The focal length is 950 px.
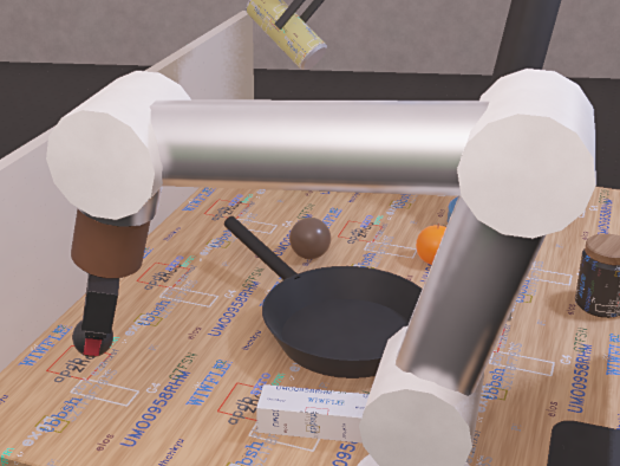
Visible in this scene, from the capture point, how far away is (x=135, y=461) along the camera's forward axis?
1089 mm

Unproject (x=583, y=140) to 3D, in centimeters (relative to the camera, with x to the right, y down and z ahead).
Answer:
(21.5, -7.3, 74.3)

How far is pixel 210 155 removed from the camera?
85.0cm

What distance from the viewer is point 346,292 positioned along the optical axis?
1399 mm

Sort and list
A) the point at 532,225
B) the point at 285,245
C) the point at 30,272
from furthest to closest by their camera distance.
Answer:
the point at 285,245, the point at 30,272, the point at 532,225

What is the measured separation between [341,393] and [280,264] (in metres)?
0.303

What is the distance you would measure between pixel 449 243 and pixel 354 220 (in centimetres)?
78.9

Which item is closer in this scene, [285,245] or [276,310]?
[276,310]

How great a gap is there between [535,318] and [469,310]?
0.549m

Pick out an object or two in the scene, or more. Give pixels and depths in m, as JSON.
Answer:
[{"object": "can", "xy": [289, 33], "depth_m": 1.414}, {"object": "jar", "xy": [606, 276], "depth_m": 1.332}, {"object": "ball", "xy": [310, 238], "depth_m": 1.471}, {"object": "pan", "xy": [332, 311], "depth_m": 1.368}]

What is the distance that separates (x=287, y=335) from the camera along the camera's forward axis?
131.3 centimetres

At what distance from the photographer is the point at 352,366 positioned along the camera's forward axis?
3.950 ft

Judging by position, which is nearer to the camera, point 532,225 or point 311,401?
point 532,225

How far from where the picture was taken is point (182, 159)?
859 millimetres

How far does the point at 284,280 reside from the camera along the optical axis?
4.473 ft

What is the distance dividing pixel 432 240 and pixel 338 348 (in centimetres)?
27.5

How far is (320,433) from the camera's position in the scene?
112.3cm

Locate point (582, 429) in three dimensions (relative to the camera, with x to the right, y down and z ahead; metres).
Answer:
(0.324, 0.234, 1.132)
